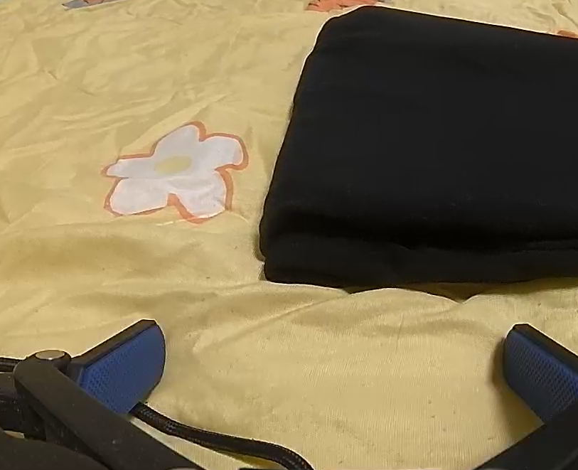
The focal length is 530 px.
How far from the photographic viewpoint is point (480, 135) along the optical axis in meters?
0.197

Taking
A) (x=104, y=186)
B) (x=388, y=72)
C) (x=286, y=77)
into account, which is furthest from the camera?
(x=286, y=77)

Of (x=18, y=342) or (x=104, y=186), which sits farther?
(x=104, y=186)

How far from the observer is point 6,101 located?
300 millimetres

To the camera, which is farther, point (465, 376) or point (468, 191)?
point (468, 191)

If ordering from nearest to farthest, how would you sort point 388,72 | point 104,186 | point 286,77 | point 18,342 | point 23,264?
point 18,342, point 23,264, point 104,186, point 388,72, point 286,77

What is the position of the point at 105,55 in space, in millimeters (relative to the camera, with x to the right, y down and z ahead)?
(-136, -128, 354)

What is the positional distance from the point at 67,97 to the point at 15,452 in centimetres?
28.2

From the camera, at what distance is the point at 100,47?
366 mm

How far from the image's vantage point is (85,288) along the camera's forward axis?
16.8cm

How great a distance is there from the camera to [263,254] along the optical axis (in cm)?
16.5

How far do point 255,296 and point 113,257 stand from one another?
5.2 centimetres

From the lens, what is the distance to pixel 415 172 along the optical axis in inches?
6.76

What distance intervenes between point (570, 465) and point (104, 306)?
142mm

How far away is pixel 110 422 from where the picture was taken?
0.078 m

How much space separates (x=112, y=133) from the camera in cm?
25.8

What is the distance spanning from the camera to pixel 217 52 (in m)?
0.342

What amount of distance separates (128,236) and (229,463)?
8.6cm

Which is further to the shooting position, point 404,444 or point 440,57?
point 440,57

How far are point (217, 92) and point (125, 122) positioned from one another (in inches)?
2.16

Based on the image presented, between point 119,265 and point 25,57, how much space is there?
0.284 metres

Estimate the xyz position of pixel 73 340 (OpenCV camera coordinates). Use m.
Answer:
(-0.067, 0.033, 0.152)

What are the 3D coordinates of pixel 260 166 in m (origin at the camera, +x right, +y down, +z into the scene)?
(-0.012, -0.028, 0.219)
